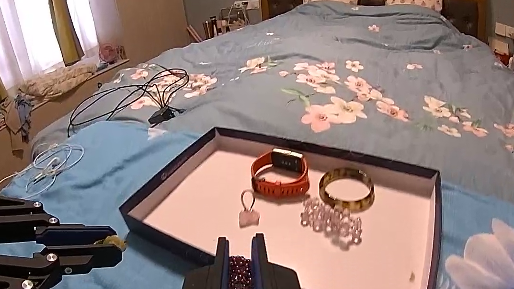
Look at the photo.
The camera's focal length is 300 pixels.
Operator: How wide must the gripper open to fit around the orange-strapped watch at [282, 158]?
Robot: 6.7 centimetres wide.
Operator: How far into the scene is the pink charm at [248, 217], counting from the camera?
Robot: That's 29.5 centimetres.
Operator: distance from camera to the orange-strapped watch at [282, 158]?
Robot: The camera is 34.6 centimetres from the orange-strapped watch at [282, 158].
